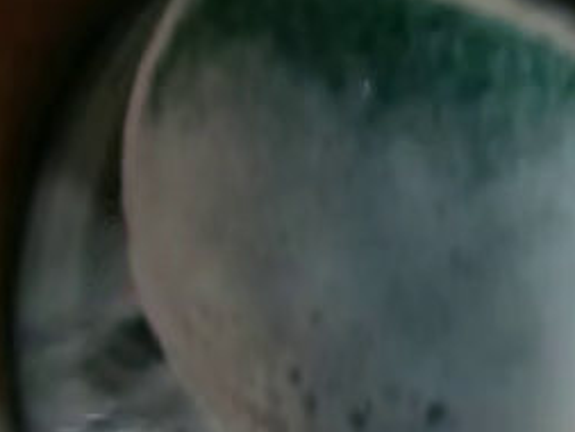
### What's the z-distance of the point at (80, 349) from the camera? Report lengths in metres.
Estimated at 0.222 metres.

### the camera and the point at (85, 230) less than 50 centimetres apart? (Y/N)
Y.

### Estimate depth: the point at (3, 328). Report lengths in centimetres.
The point at (3, 328) sits about 22.0 centimetres away.

